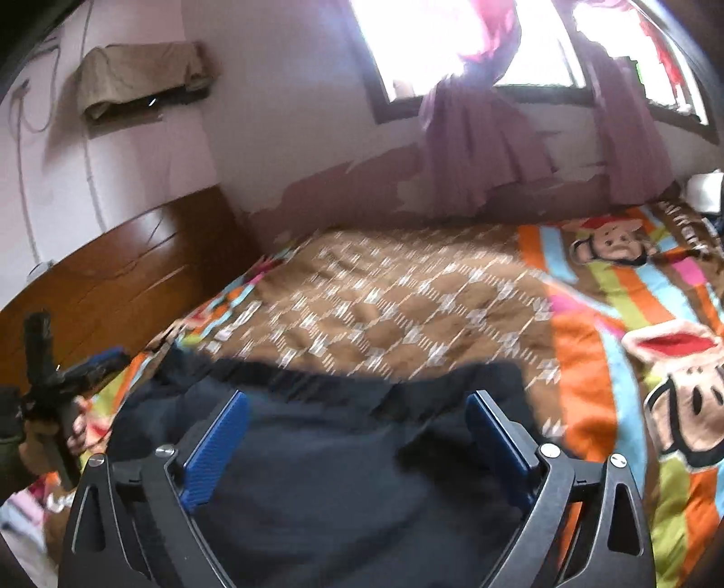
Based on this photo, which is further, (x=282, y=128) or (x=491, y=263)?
(x=282, y=128)

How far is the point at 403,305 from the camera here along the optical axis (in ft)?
1.594

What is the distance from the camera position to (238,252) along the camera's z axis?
4.261 feet

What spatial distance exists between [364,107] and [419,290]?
2.779 feet

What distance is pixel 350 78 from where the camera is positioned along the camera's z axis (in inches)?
31.28

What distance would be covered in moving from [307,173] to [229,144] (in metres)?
0.507

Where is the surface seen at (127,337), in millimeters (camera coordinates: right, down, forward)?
(-858, 83, 774)

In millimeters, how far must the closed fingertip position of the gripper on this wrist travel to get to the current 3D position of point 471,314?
322

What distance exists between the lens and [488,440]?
0.086 metres

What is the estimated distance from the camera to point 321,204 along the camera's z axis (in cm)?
116.4

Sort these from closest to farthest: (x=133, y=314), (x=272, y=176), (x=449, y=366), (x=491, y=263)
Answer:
1. (x=449, y=366)
2. (x=491, y=263)
3. (x=133, y=314)
4. (x=272, y=176)

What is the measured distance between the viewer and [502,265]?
430 mm

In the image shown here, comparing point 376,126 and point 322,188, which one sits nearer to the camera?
point 376,126

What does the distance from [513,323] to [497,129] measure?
29.37 inches

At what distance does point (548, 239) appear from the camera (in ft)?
2.096

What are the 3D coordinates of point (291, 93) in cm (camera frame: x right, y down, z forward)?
(-28.5, -95.9, 89.5)

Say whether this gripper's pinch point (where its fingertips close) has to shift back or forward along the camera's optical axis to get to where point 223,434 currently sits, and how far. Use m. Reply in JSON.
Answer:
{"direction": "back", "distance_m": 0.043}

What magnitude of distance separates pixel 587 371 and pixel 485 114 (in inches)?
33.76

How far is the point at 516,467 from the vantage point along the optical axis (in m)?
0.065

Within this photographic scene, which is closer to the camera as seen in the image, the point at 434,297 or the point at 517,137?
the point at 434,297

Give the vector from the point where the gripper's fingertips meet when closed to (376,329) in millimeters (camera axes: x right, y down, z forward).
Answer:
(32, -11, 348)

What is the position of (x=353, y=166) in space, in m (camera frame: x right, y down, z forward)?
(-0.018, -0.606, 1.016)

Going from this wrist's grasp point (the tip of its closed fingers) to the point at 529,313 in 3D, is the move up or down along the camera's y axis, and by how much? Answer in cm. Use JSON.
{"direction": "up", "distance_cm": 3.9}

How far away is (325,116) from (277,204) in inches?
19.38

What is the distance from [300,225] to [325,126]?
1.604ft

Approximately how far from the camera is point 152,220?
2.865 ft

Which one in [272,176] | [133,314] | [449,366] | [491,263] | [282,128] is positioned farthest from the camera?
[272,176]
